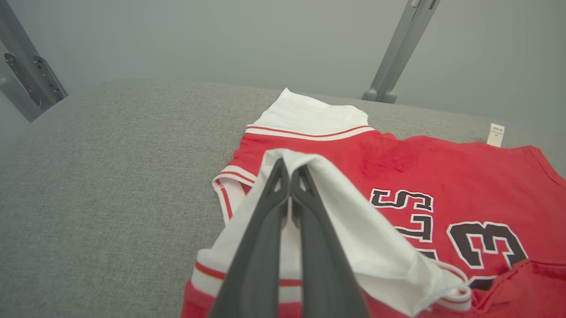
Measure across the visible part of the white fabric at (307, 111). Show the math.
Real span: about 13.4 cm
Edges: (270, 106), (367, 121)
Span in pixels = sqrt((367 - 270)^2 + (121 - 106)^2) = 98 px
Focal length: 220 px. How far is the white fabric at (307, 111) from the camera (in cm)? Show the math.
Distance = focal length * real span / span in pixels = 220 * 13.4 / 98 = 30.1 cm
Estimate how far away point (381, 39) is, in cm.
54.2
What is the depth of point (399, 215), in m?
0.199
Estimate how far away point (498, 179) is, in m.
0.241
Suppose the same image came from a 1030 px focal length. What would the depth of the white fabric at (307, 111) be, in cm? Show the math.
Distance = focal length * real span / span in pixels = 1030 * 13.4 / 98 = 140.8 cm
